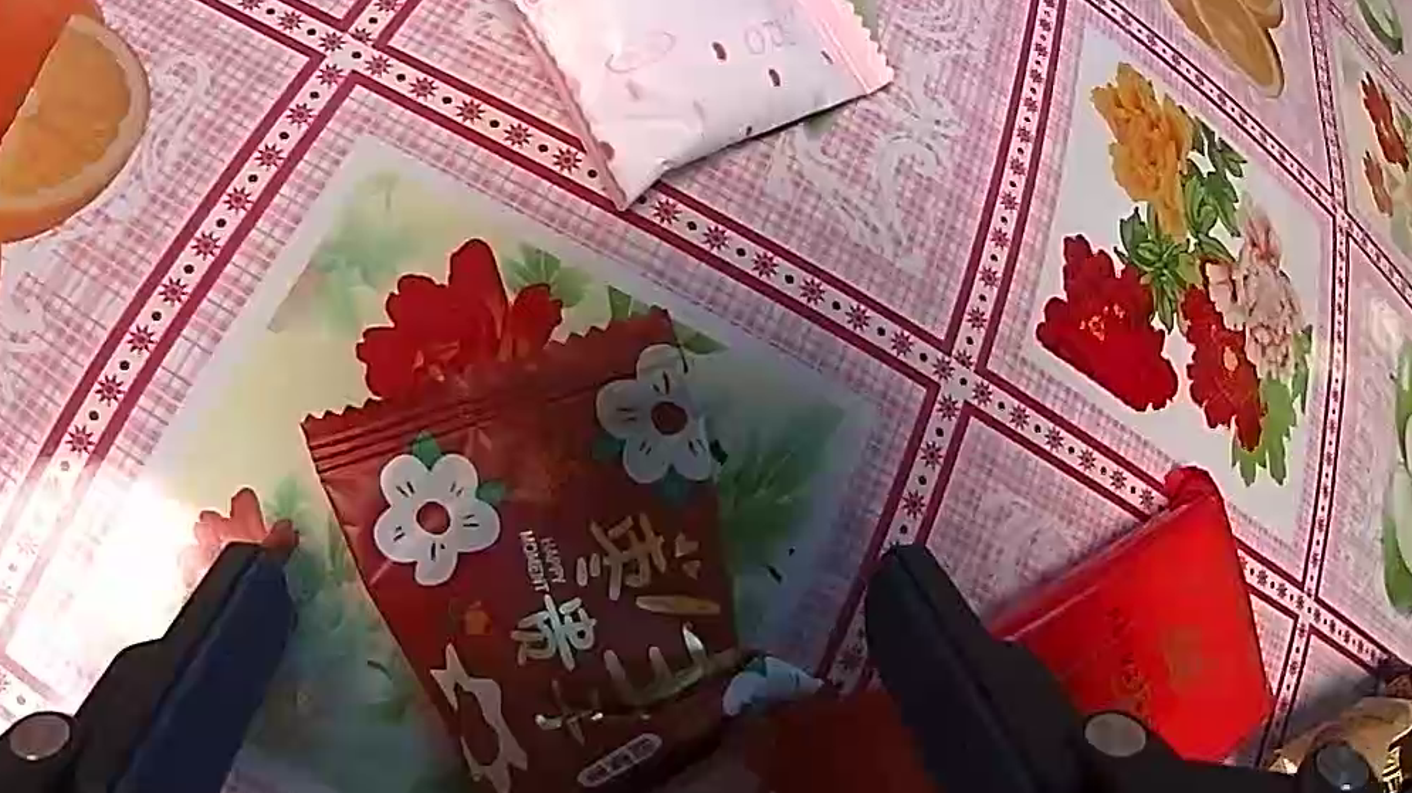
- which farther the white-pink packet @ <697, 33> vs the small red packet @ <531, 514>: white-pink packet
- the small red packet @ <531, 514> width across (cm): 4.8
